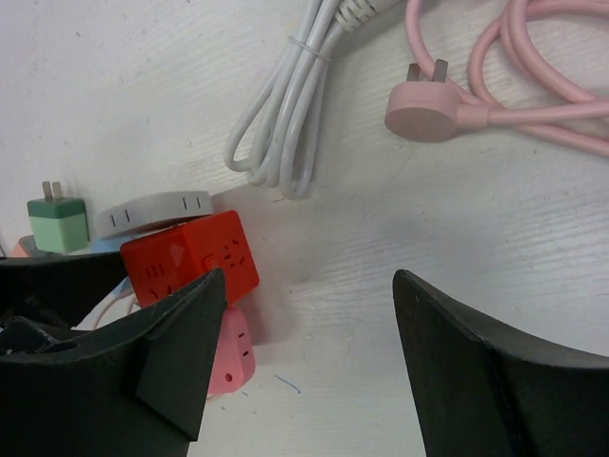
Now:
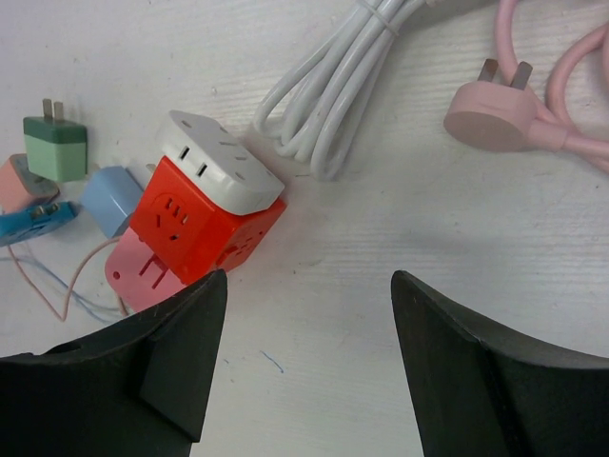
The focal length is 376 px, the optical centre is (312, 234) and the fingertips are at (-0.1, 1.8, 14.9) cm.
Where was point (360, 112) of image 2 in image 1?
[314, 132]
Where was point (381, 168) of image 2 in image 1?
[345, 178]
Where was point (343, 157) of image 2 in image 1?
[310, 175]
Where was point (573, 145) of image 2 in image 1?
[496, 118]
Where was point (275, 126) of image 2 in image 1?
[244, 160]
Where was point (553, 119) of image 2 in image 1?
[476, 101]
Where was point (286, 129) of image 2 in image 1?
[253, 160]
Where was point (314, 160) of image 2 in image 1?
[281, 180]
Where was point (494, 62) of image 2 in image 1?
[416, 65]
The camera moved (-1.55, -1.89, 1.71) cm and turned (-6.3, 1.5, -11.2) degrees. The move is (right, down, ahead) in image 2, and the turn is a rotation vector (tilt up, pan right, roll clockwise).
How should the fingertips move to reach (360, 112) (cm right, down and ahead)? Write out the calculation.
In image 1: (314, 132)
Lens distortion: small
Corrected for the turn = (314, 132) rotated by (6.3, -1.5, 11.2) degrees = (329, 88)
Disparity in x = 329 - 360 = -31 px
Pixels from centre = 329 - 312 = 17 px
Depth = (focal length × move right - pixels from centre × move ahead) / disparity = (376 × (-1.55) - 17 × 1.71) / (-31) = (-582.8 - 29.07) / (-31) = -611.87 / (-31) = 19.7 cm
Right of the camera = (x - centre x) × depth / focal length = (360 - 312) × 19.7 / 376 = 2.5 cm
Down from the camera = (y - centre y) × depth / focal length = (112 - 234) × 19.7 / 376 = -6.4 cm
Offset = (right, down, depth) - fingertips = (2.5, -6.4, 19.7) - (-0.1, 1.8, 14.9) = (2.6, -8.2, 4.8) cm
Between the fingers? no
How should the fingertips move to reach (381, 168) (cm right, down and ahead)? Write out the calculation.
In image 1: (345, 178)
Lens distortion: small
Corrected for the turn = (345, 178) rotated by (6.3, -1.5, 11.2) degrees = (350, 142)
Disparity in x = 350 - 381 = -31 px
Pixels from centre = 350 - 312 = 38 px
Depth = (focal length × move right - pixels from centre × move ahead) / disparity = (376 × (-1.55) - 38 × 1.71) / (-31) = (-582.8 - 64.98) / (-31) = -647.78 / (-31) = 20.9 cm
Right of the camera = (x - centre x) × depth / focal length = (381 - 312) × 20.9 / 376 = 3.8 cm
Down from the camera = (y - centre y) × depth / focal length = (168 - 234) × 20.9 / 376 = -3.7 cm
Offset = (right, down, depth) - fingertips = (3.8, -3.7, 20.9) - (-0.1, 1.8, 14.9) = (3.9, -5.5, 6.0) cm
Between the fingers? no
